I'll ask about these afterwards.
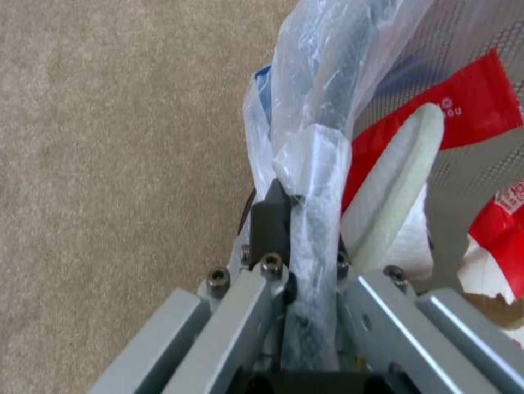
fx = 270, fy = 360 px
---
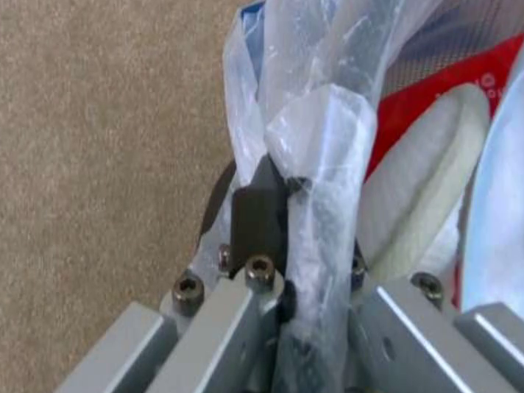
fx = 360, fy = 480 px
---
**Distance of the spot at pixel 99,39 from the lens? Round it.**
43 centimeters

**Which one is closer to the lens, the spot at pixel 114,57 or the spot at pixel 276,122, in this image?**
the spot at pixel 276,122

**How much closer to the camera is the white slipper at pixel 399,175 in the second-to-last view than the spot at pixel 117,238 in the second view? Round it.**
27 centimeters

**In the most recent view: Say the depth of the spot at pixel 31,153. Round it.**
39 centimeters

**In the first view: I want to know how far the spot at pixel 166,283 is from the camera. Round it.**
38 centimeters

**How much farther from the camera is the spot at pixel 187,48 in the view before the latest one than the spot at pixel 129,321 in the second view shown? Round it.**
36 centimeters

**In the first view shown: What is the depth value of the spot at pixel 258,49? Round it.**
46 centimeters

